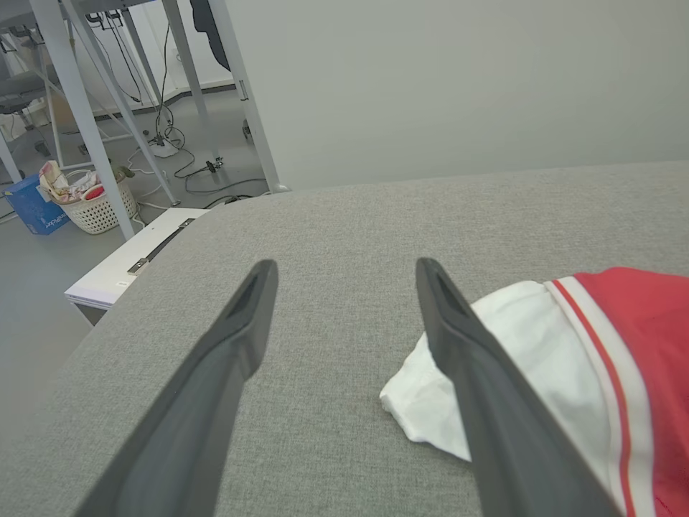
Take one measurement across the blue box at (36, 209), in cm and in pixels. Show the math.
Physical size ≈ 20.5 cm
Edges: (18, 182), (52, 231)
Apparent size = √((52 − 18)² + (231 − 182)²) = 60 px
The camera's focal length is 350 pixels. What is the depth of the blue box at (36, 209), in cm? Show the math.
Depth = focal length × physical size ÷ apparent size = 350 × 20.5 ÷ 60 = 119.6 cm
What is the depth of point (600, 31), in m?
0.460
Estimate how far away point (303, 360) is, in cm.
23.6
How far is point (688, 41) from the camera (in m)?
0.441
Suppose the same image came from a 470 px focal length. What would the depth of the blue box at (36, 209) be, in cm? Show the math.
Depth = focal length × physical size ÷ apparent size = 470 × 20.5 ÷ 60 = 160.6 cm
